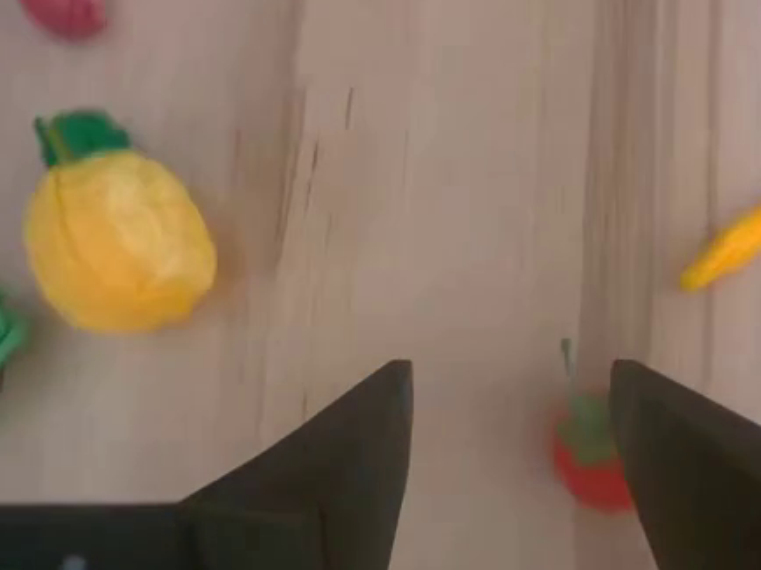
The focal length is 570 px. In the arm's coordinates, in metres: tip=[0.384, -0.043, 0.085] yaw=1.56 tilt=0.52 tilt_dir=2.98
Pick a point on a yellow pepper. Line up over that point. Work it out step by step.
Yellow pepper: pixel (737, 248)
Going straight down, the gripper lands at: (472, 373)
Offset right in the image ~ 0.098 m
Offset up in the image ~ 0.045 m
Image right, in the arm's axes = (cos(yaw), sin(yaw)) = (cos(1.56), sin(1.56)) = (0.011, 1.000)
Image up, in the arm's axes = (-sin(yaw), cos(yaw)) = (-1.000, 0.011)
Move = offset right * image right + offset up * image up = 0.098 * (0.011, 1.000) + 0.045 * (-1.000, 0.011) = (-0.044, 0.098) m
New position = tip + move = (0.384, -0.043) + (-0.044, 0.098) = (0.340, 0.055) m
Distance to move = sqrt((-0.044)**2 + 0.098**2) = 0.107 m
Lined up before the move (within 0.02 m)? 0.107 >= 0.02, so no
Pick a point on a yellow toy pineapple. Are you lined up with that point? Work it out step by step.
Yellow toy pineapple: pixel (121, 251)
Going straight down, the gripper lands at: (472, 373)
Offset right in the image ~ -0.102 m
Offset up in the image ~ 0.034 m
Image right, in the arm's axes = (cos(yaw), sin(yaw)) = (cos(1.56), sin(1.56)) = (0.011, 1.000)
Image up, in the arm's axes = (-sin(yaw), cos(yaw)) = (-1.000, 0.011)
Move = offset right * image right + offset up * image up = -0.102 * (0.011, 1.000) + 0.034 * (-1.000, 0.011) = (-0.035, -0.102) m
New position = tip + move = (0.384, -0.043) + (-0.035, -0.102) = (0.349, -0.145) m
Distance to move = sqrt((-0.035)**2 + (-0.102)**2) = 0.108 m
Lined up (within 0.02 m)? 0.108 >= 0.02, so no
